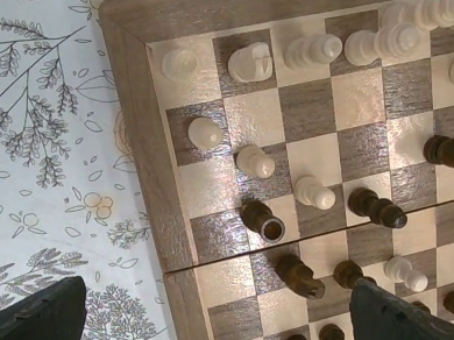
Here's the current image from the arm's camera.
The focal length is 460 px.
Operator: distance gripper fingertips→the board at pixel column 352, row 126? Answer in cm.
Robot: 15.4 centimeters
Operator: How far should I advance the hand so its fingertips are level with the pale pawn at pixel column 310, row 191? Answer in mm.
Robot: 94 millimeters
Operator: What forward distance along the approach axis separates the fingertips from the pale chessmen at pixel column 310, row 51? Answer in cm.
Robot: 11.9 centimeters
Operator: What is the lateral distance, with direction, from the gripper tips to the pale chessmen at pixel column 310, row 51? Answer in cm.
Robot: right by 4.3 centimeters
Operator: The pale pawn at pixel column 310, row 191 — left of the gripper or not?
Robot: no
